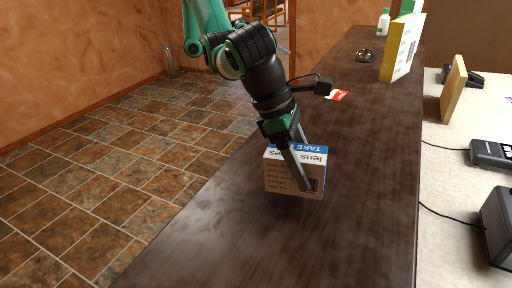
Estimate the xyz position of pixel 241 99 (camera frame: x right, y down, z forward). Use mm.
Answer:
(-191, -586, 3423)

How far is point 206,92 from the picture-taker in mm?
3691

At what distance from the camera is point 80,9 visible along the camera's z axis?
121.31 inches

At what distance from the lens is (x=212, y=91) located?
3704 millimetres

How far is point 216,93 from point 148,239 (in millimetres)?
2322

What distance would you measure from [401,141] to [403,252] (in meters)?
0.338

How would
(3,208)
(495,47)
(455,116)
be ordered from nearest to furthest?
(455,116), (3,208), (495,47)

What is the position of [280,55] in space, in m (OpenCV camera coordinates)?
(0.455, -1.644, 4.826)

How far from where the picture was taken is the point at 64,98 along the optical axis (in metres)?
3.139

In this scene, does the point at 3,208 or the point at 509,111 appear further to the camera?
the point at 3,208

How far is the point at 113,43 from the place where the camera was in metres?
3.521

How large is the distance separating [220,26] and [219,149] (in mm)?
1994

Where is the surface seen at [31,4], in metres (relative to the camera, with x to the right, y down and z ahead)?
(-2.313, -1.437, 2.676)

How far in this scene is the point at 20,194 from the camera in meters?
2.222

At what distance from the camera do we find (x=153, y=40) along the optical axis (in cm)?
407.1

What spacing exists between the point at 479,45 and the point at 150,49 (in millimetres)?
4145

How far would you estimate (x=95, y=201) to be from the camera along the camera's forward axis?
2.089 meters

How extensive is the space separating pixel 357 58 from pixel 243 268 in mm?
1074

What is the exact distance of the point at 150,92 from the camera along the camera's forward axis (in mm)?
3839

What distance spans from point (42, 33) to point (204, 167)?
236.9 centimetres

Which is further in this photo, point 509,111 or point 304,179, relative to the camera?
point 509,111

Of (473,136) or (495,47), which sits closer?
(473,136)

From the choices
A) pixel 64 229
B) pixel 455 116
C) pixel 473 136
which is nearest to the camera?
pixel 473 136
